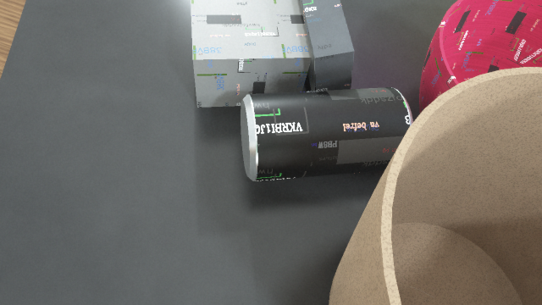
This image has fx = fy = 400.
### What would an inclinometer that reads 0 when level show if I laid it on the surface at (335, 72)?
90°

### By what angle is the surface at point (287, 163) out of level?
68°

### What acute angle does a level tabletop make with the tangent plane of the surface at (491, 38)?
73°

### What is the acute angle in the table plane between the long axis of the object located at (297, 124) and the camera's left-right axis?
8°

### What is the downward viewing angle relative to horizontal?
61°

